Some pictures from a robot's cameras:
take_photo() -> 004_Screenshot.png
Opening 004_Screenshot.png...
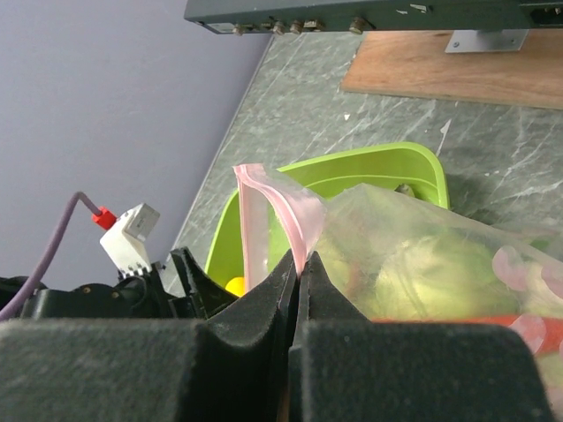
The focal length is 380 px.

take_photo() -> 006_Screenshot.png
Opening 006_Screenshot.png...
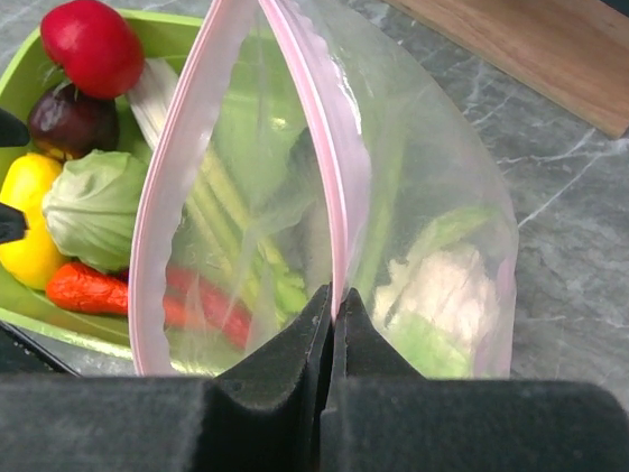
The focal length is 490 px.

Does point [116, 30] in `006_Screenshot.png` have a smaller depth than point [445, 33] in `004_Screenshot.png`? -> Yes
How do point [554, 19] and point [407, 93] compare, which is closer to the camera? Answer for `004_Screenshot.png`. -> Point [554, 19]
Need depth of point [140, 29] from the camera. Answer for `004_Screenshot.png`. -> 76.2 cm
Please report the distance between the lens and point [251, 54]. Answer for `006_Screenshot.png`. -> 15.5 cm
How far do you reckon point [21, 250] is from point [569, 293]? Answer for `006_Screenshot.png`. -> 46.8 cm
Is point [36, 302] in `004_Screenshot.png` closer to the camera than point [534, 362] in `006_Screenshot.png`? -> Yes
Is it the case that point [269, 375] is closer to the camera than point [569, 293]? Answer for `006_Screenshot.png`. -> Yes
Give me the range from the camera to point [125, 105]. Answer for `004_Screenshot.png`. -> 77.3 cm
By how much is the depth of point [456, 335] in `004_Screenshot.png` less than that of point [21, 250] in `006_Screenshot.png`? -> 40.3 cm
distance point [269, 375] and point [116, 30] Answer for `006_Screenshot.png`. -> 40.4 cm
